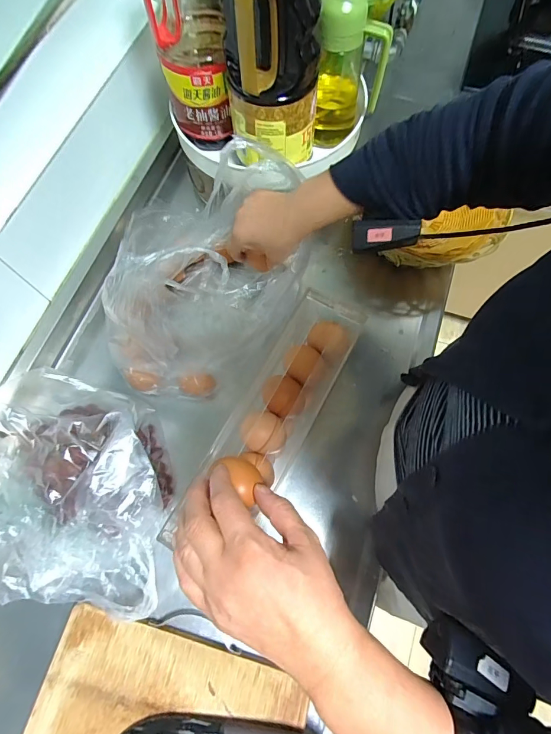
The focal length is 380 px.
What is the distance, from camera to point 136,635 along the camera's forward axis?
0.440 metres

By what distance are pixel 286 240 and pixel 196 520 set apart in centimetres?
32.5

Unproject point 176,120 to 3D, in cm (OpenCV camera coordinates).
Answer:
(-14.8, -36.9, 56.4)

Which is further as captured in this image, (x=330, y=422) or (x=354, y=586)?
(x=330, y=422)

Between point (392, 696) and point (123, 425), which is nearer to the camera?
point (392, 696)

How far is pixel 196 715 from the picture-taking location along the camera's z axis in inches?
16.20

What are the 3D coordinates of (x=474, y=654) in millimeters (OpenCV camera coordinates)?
(132, 192, 251)

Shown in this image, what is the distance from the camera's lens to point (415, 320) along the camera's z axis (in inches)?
23.69

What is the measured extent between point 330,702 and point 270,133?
553 mm

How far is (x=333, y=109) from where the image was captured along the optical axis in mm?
529

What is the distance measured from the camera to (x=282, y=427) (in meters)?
0.383

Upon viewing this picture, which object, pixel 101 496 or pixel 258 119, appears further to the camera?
pixel 258 119

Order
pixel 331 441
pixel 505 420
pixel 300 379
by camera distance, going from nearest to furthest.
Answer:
1. pixel 505 420
2. pixel 300 379
3. pixel 331 441

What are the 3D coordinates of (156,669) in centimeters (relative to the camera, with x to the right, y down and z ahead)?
(-13.5, 34.5, 42.9)

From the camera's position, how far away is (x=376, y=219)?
15.46 inches

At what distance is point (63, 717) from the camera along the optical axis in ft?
1.364

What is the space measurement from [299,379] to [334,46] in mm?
400

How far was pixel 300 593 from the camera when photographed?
243 millimetres

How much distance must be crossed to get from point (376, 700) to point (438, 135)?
16.91 inches

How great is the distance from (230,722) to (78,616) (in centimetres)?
20.9

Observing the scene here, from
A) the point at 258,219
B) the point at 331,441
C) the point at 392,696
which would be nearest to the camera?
the point at 392,696

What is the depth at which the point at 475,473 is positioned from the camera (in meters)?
0.209

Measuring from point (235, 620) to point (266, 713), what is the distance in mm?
265
